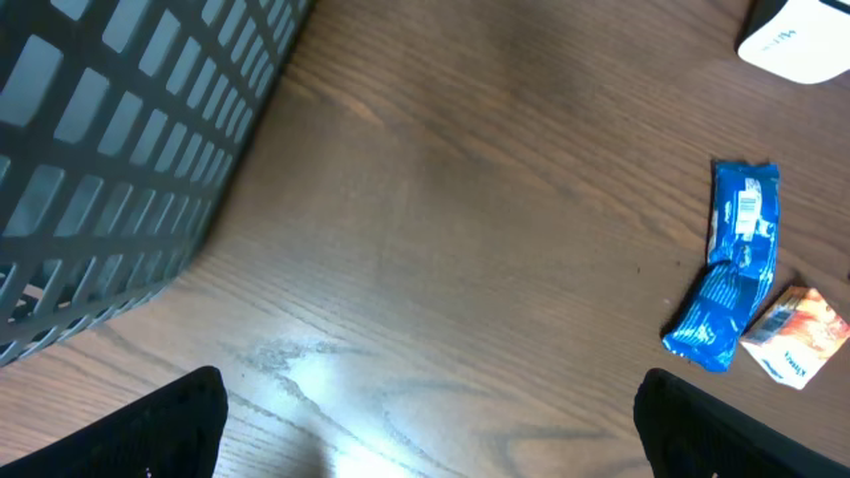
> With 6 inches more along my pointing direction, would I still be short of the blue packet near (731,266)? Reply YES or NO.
YES
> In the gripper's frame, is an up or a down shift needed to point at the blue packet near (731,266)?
down
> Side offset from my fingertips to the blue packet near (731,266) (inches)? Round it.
10 inches to the right
